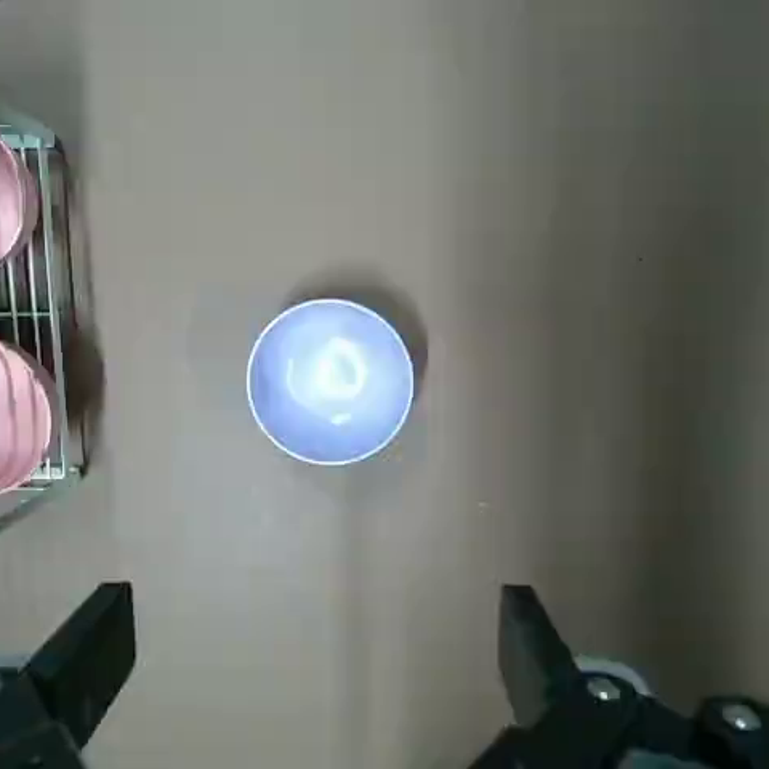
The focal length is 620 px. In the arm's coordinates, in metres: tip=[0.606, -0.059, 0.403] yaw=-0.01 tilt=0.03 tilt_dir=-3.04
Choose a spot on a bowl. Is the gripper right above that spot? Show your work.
Bowl: pixel (330, 377)
Going straight down, the gripper lands at: (366, 392)
Error right in the image ≈ -0.032 m
Error up in the image ≈ 0.013 m
Image right, in the arm's axes = (cos(yaw), sin(yaw)) = (cos(-0.01), sin(-0.01)) = (1.000, -0.010)
Image up, in the arm's axes = (-sin(yaw), cos(yaw)) = (0.010, 1.000)
Move = error right × image right + error up × image up = -0.032 × (1.000, -0.010) + 0.013 × (0.010, 1.000) = (-0.032, 0.013) m
New position = tip + move = (0.606, -0.059) + (-0.032, 0.013) = (0.574, -0.046) m
Length of the move = √((-0.032)² + 0.013²) = 0.035 m
Lined up (within 0.02 m)? 0.035 ≥ 0.02, so no
